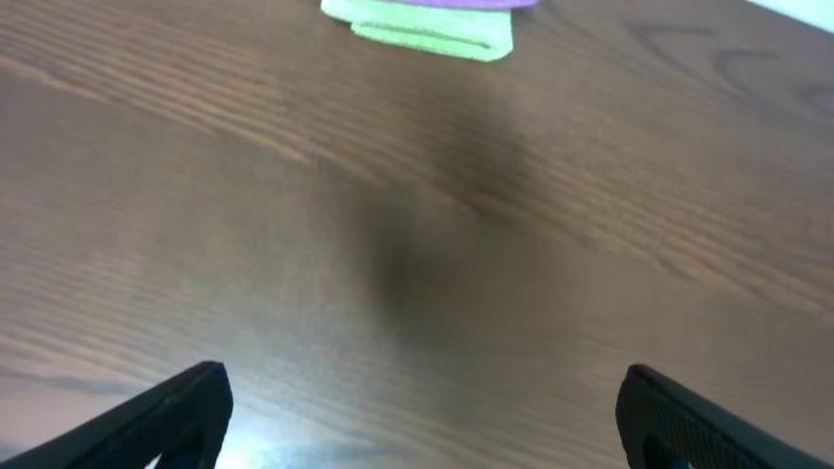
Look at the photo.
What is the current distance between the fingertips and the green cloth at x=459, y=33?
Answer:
33.5 cm
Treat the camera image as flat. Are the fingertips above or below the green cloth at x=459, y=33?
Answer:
below
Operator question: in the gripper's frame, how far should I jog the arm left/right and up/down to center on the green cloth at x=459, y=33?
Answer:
3.3 cm to the right, 6.9 cm up
